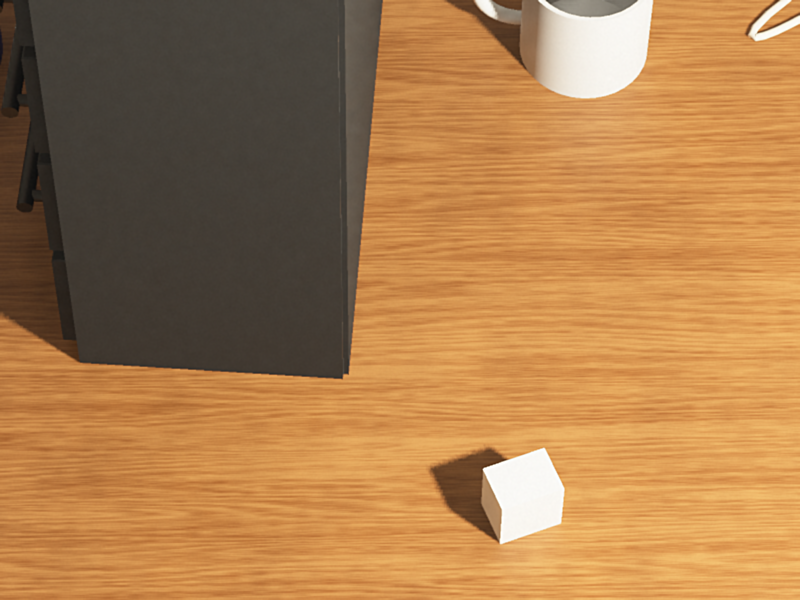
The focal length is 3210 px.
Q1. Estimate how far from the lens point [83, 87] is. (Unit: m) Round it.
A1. Maybe 1.8 m.

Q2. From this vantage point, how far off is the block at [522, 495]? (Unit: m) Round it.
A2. The depth is 2.0 m.

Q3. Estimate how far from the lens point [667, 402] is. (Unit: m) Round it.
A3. Close to 2.0 m.

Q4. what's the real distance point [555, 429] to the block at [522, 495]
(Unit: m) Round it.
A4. 0.1 m or so.

